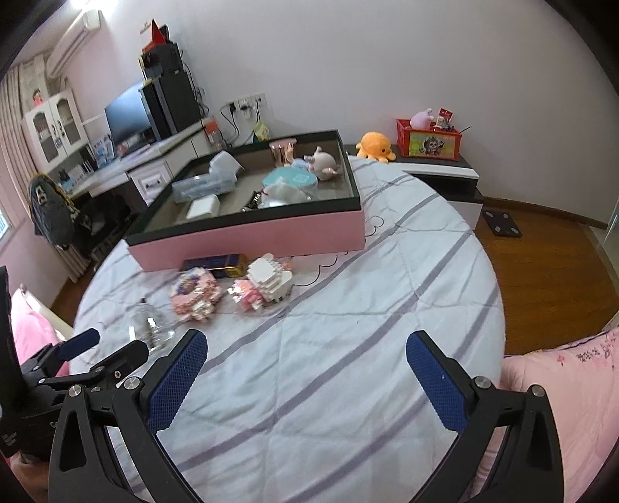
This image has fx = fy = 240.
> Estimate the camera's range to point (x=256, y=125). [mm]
1231
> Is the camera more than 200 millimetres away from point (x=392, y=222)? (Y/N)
Y
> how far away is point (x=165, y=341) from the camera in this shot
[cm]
19.1
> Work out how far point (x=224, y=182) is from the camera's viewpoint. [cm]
32.5
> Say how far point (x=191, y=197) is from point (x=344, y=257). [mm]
250
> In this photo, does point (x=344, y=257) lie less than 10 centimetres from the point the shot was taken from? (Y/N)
N
